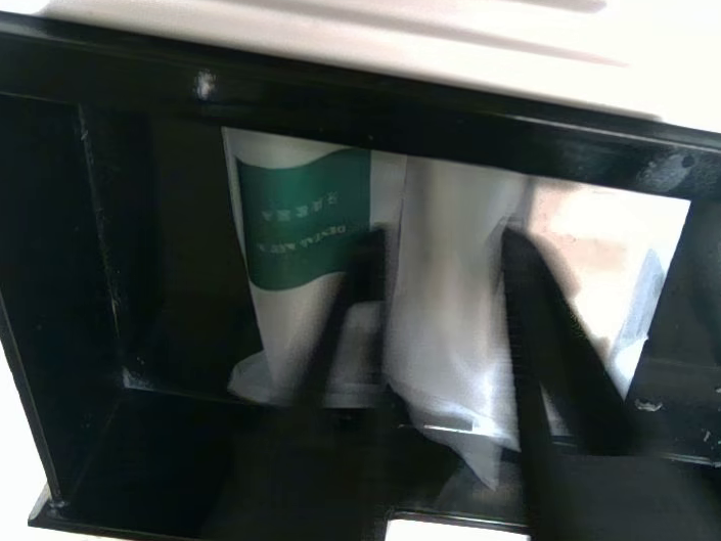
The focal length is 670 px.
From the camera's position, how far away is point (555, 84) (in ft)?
0.233

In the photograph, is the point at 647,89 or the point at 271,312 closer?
the point at 647,89

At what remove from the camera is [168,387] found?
184 mm

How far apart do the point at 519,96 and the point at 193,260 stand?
0.107 metres

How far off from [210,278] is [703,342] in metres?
0.127

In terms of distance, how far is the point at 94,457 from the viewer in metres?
0.169

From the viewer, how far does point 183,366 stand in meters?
0.180

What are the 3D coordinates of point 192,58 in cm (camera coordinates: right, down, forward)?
(-1.8, -2.3, 7.2)

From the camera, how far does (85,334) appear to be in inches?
6.16

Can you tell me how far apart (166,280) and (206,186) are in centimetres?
2.8

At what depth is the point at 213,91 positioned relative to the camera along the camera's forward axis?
7.4 cm

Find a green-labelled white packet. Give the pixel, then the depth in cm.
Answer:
[304, 221], 12.2 cm

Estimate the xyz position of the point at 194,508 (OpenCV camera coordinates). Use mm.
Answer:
(-41, 59, 164)

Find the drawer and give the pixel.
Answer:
[2, 263]

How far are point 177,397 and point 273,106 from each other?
0.425ft

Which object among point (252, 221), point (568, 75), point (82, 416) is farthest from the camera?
point (82, 416)

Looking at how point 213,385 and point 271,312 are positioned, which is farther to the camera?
point 213,385

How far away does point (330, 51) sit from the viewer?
0.239ft

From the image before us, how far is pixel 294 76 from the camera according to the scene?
72 millimetres
